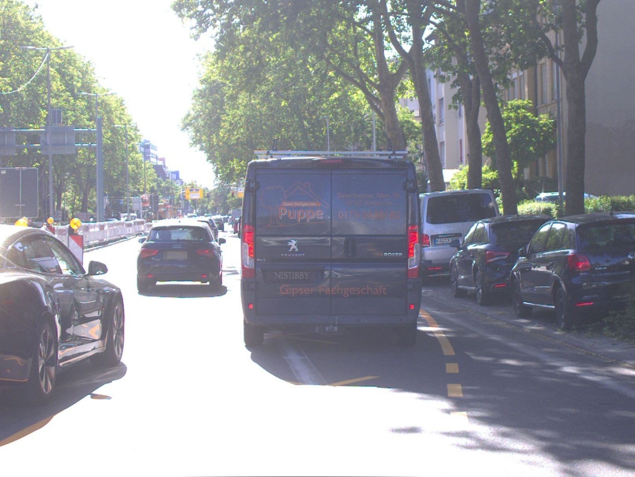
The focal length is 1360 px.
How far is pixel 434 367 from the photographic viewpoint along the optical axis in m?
13.8

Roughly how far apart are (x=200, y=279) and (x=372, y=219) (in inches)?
497

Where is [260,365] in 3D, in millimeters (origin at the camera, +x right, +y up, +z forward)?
(-604, -1319, 14272)

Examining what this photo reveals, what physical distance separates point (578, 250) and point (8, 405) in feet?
30.3

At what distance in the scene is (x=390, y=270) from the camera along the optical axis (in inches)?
579

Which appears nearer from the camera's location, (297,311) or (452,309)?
(297,311)

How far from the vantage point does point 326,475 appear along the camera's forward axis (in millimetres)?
8097

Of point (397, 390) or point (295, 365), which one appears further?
point (295, 365)

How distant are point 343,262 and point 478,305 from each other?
27.3ft

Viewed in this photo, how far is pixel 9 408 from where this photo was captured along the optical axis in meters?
10.2

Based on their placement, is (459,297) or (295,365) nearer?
(295,365)

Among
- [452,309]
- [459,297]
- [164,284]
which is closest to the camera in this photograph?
[452,309]

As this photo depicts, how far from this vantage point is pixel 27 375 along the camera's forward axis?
9912 mm

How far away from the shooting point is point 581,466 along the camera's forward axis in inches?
328

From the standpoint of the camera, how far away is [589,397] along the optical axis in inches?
450

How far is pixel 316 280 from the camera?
14683 mm

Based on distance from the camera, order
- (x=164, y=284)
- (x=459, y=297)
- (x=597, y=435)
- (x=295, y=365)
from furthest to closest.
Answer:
(x=164, y=284) > (x=459, y=297) > (x=295, y=365) > (x=597, y=435)

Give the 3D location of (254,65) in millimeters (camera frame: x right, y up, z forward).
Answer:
(-2483, 6827, 54006)

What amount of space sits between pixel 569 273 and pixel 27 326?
9.06 meters

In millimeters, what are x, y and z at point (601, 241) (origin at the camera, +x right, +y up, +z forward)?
(3523, -34, 16960)

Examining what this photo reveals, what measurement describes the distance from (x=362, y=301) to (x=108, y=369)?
301cm

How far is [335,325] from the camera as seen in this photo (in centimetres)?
1464

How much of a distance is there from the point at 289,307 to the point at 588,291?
4312 millimetres
